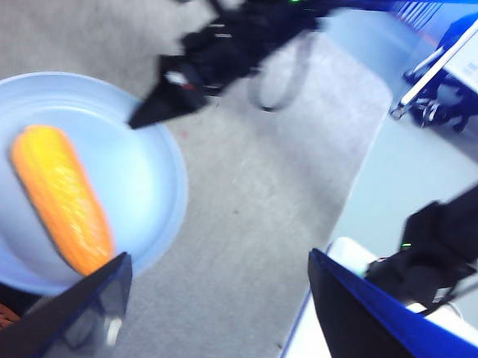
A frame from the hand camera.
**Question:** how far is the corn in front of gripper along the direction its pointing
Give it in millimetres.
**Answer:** 181 millimeters

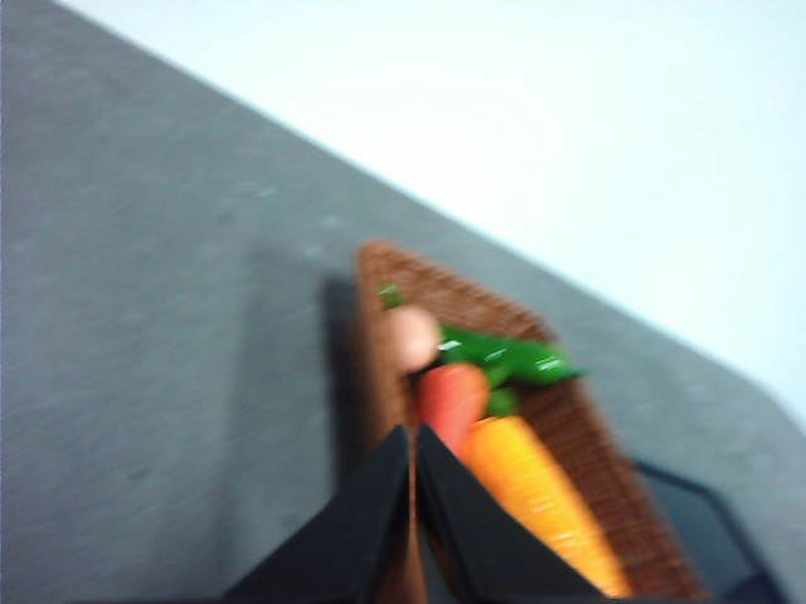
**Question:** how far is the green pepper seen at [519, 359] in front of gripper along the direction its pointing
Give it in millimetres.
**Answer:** 287 millimeters

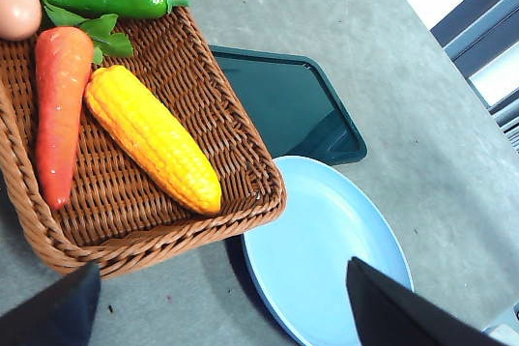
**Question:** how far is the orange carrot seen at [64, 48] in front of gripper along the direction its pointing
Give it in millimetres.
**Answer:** 219 millimeters

